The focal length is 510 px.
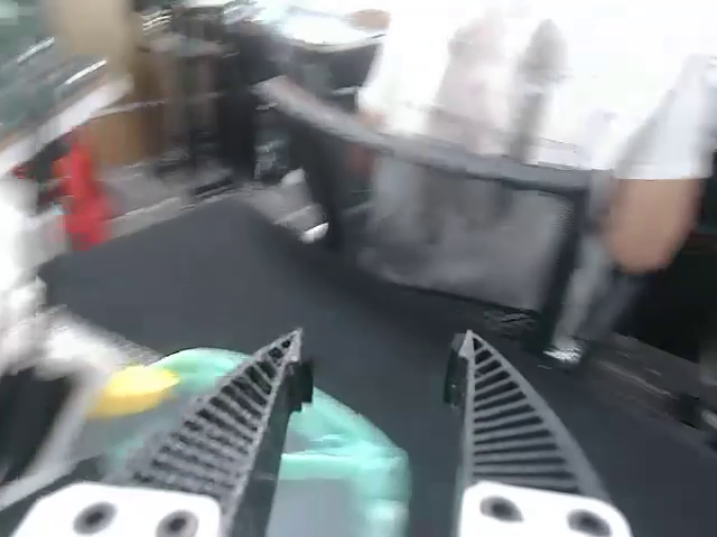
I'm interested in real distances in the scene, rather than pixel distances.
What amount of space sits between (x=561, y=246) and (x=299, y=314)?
325 millimetres

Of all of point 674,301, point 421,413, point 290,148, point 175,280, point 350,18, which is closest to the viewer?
point 421,413

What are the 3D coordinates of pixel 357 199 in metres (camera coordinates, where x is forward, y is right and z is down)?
(0.784, 0.008, -0.096)

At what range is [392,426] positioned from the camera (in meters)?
0.433

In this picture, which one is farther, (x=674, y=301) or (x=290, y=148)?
(x=674, y=301)

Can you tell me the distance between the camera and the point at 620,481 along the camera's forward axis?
15.48 inches

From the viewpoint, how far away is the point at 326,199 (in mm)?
808

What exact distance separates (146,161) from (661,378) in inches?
86.33

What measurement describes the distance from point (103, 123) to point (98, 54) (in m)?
0.286

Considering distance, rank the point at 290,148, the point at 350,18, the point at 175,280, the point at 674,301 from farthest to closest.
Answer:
the point at 350,18 > the point at 674,301 > the point at 290,148 > the point at 175,280

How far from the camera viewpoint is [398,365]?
489 mm

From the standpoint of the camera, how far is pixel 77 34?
199.7cm

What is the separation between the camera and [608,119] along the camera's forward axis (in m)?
0.475

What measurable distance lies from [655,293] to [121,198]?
1929 mm

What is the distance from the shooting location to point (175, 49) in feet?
6.513

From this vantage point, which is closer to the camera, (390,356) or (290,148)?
(390,356)

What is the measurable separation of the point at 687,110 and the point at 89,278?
2.095 feet

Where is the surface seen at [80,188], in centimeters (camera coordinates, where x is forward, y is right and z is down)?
(175.2, -93.2, -25.1)

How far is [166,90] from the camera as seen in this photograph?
6.985 feet

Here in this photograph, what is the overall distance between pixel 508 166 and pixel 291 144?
0.366 metres

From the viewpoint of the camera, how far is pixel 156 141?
236.4cm

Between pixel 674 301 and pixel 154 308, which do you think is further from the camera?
pixel 674 301

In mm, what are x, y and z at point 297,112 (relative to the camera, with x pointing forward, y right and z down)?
(627, -68, -184)
